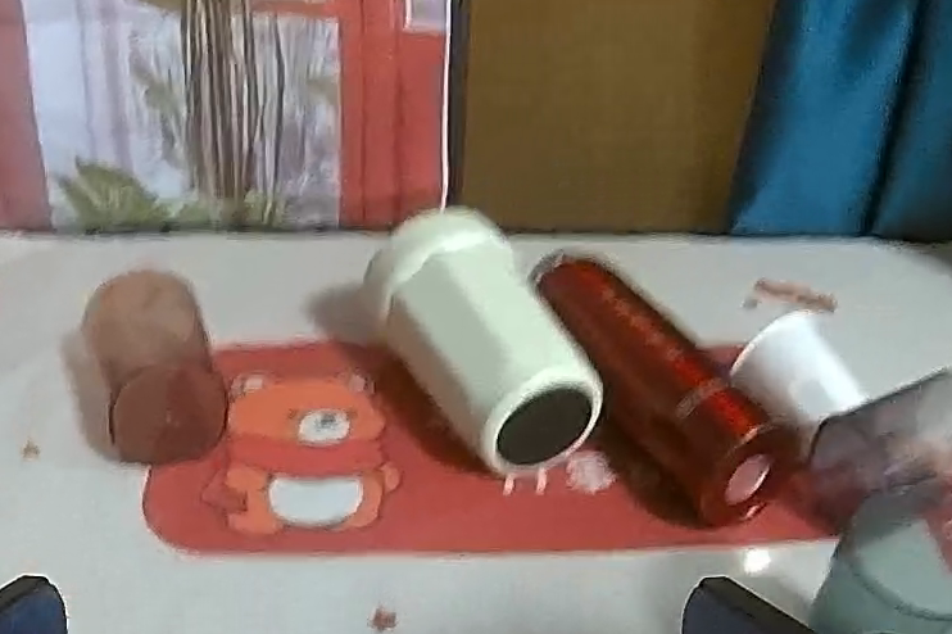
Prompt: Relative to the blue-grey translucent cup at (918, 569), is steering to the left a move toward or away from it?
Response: away from

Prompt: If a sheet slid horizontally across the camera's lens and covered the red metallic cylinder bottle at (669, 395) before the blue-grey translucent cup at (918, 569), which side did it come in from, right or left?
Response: left

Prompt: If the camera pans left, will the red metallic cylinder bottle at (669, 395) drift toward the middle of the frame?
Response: no

